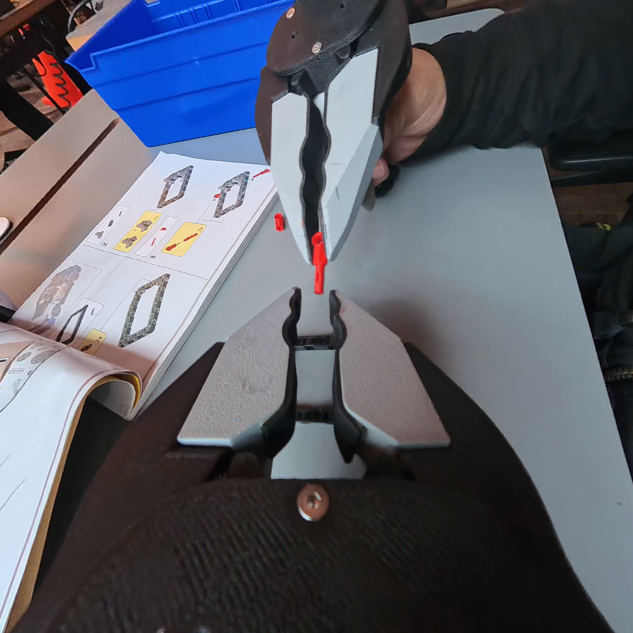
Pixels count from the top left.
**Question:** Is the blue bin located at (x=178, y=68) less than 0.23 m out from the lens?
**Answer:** No

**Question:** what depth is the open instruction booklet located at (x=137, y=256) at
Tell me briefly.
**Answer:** Close to 0.262 m.

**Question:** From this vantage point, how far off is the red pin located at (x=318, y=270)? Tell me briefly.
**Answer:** It's roughly 0.134 m from the lens.

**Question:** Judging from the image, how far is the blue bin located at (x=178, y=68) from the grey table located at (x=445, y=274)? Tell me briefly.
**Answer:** It's about 0.354 m.

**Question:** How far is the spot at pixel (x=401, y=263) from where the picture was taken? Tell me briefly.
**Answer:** The camera is 0.206 m from the spot at pixel (x=401, y=263).

